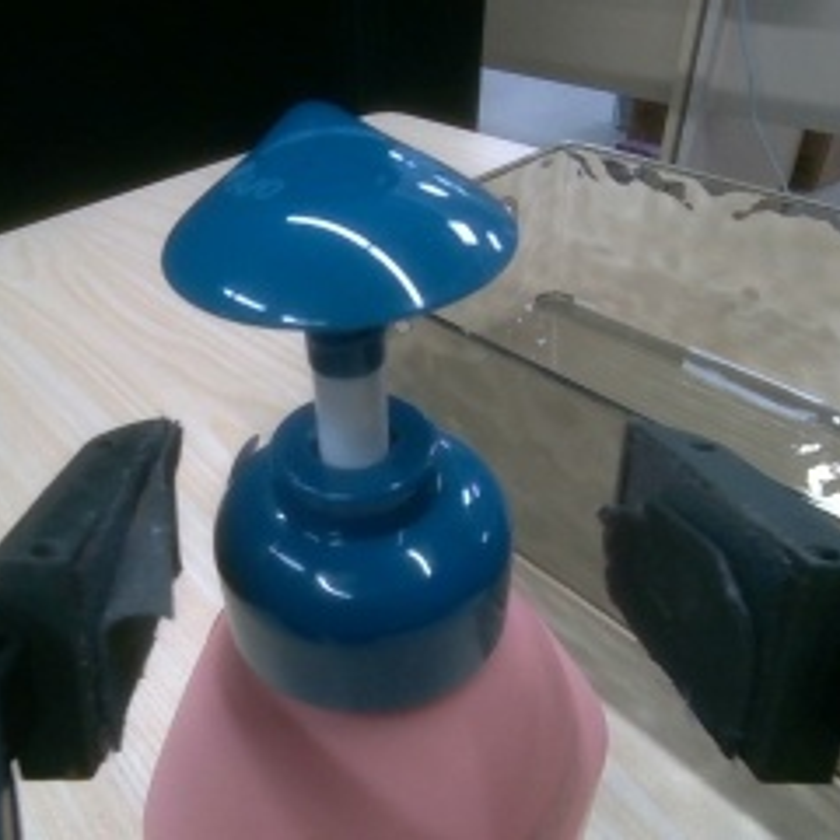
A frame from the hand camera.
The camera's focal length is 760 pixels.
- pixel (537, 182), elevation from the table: 6.7 centimeters.
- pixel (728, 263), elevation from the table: 4.5 centimeters.
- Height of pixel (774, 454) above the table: 0.0 centimeters.
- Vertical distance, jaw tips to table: 12.3 centimeters.
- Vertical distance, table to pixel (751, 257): 5.0 centimeters.
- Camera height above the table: 19.8 centimeters.
